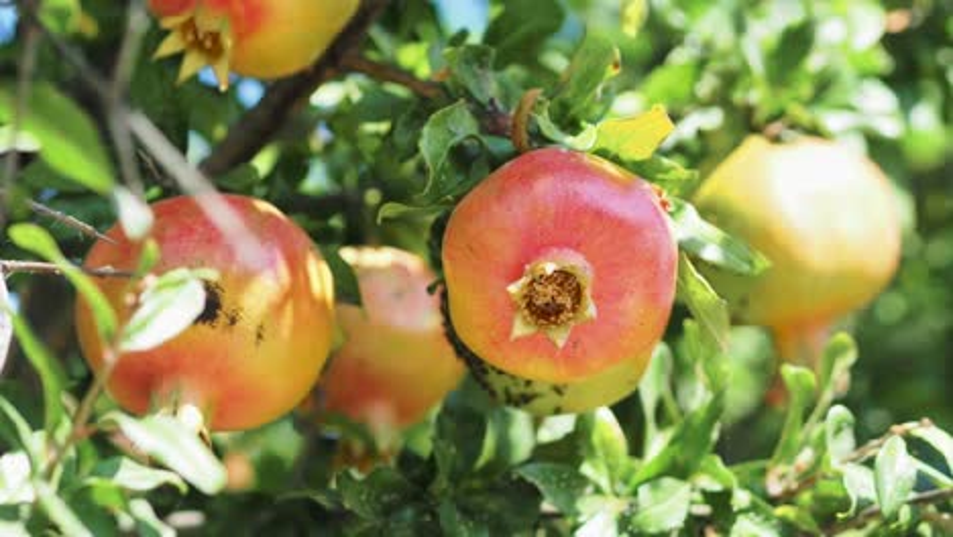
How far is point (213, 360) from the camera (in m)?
1.023
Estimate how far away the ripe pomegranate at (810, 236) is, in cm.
123.3
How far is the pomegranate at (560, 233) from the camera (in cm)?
99.6
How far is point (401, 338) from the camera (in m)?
1.198
